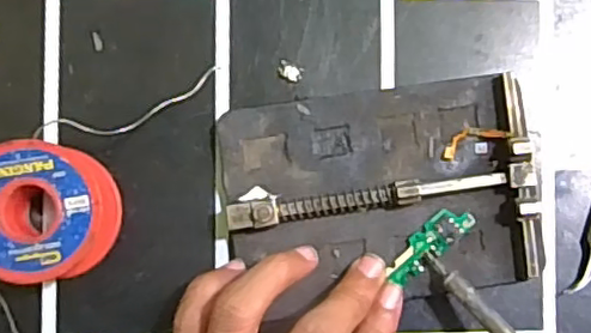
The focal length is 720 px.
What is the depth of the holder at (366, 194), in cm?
29.7
